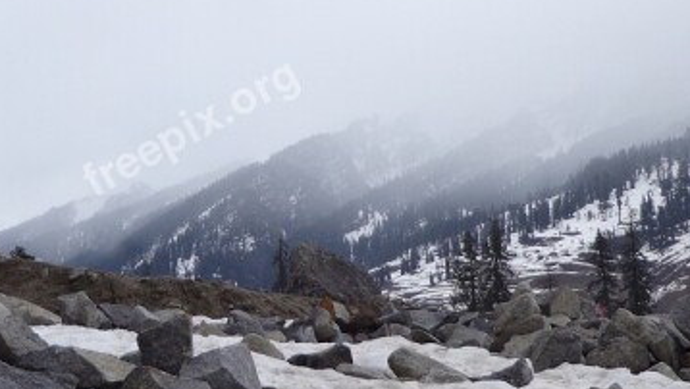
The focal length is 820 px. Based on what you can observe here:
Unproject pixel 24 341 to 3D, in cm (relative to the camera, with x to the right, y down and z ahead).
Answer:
(-391, 180, 961)

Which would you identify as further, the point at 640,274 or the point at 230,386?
the point at 640,274

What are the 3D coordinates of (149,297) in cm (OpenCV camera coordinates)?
(-581, 306, 2377)

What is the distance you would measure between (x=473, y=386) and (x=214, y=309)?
1473 centimetres

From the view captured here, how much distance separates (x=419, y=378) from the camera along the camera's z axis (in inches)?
473

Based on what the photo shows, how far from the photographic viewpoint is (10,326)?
9.86 metres

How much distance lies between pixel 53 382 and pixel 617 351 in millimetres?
8746

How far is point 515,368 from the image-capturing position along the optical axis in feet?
39.0

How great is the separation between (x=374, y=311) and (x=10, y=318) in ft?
66.9

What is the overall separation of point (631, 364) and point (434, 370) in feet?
10.8

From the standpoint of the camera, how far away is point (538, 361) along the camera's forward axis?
13.6m

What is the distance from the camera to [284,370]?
1121 centimetres

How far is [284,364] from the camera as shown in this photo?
459 inches

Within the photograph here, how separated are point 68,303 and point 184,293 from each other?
7031 mm

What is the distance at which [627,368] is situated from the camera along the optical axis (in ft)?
42.9

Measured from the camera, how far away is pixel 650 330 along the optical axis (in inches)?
561

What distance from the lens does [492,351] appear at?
16766 millimetres

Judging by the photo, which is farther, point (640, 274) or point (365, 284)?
point (640, 274)

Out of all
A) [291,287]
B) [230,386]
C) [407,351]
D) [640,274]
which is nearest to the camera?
[230,386]

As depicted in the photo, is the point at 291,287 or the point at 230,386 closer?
the point at 230,386

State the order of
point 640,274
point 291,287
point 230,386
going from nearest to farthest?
point 230,386 < point 291,287 < point 640,274

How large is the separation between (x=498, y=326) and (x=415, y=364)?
6.93 metres

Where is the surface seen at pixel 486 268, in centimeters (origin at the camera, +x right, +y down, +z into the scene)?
(1003, 541, 6170)
